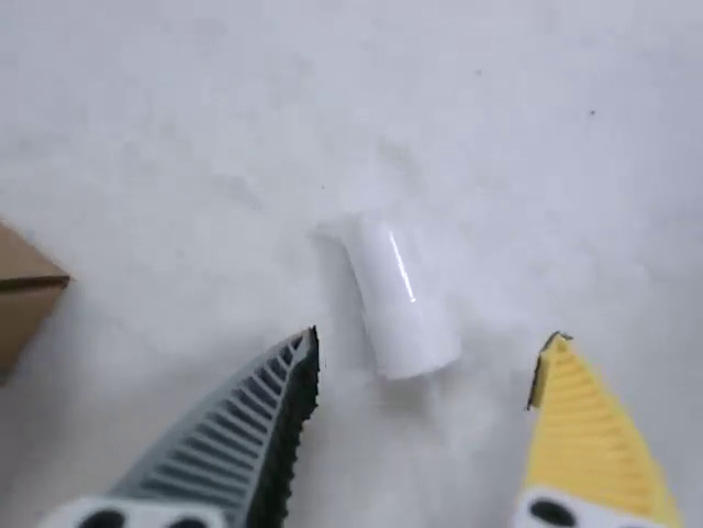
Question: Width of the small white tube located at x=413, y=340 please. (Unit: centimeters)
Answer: It's about 2.0 cm across.

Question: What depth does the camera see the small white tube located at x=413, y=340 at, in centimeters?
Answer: It's about 14.3 cm away.

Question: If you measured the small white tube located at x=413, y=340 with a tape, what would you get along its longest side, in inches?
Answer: Best guess, 1.8 in.

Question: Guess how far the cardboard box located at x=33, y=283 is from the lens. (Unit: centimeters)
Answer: Its depth is about 13.8 cm.

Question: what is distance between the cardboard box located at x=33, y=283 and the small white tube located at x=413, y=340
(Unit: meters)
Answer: That's roughly 0.107 m.

